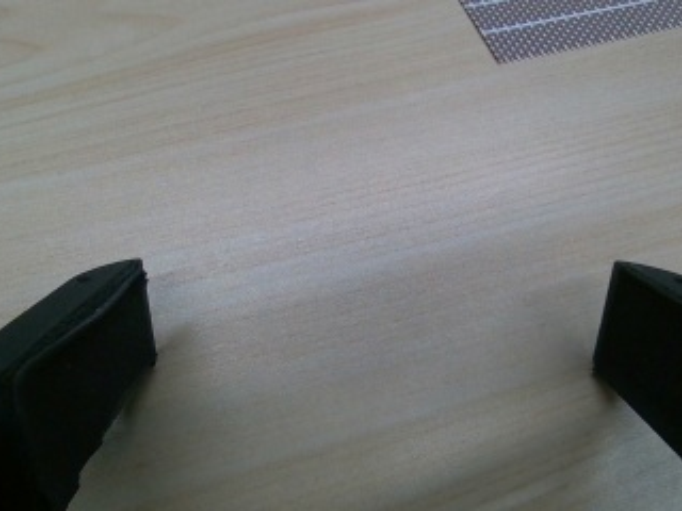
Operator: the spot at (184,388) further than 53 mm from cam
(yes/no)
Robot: yes
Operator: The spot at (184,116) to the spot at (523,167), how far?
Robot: 92 mm
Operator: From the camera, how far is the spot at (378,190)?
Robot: 116 mm
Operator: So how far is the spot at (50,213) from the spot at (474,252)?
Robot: 104 mm
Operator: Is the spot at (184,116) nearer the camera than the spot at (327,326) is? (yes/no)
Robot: no
